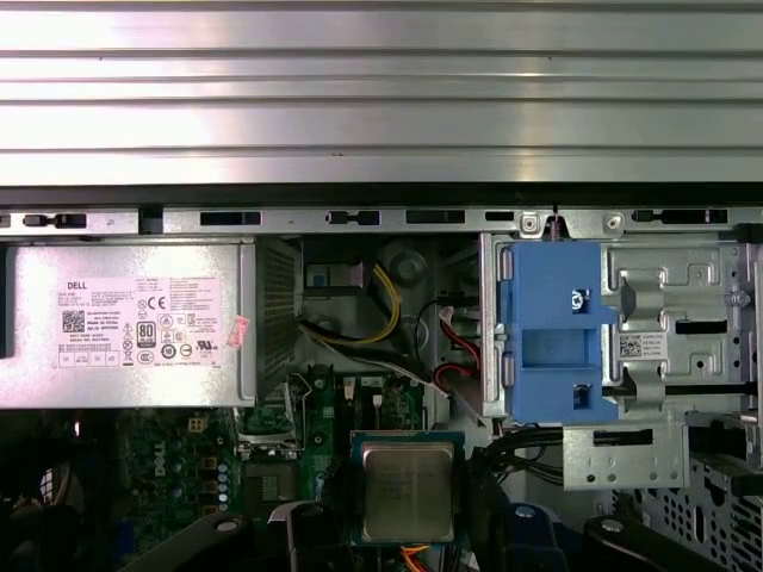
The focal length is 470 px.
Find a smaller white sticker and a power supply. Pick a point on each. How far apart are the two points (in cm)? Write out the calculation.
Smaller white sticker: at (644, 346), depth ≈ 22.0 cm
Power supply: at (132, 323), depth ≈ 22.0 cm
Difference in the image plane ≈ 24.0 cm
Depth difference = 22.0 - 22.0 = 0.0 cm
Distance = sqrt(difference in the image plane^2 + depth difference^2) = sqrt(24.0^2 + 0.0^2) = 24.0 cm
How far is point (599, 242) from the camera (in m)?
0.220
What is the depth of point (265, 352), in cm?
24.0
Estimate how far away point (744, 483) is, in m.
0.224
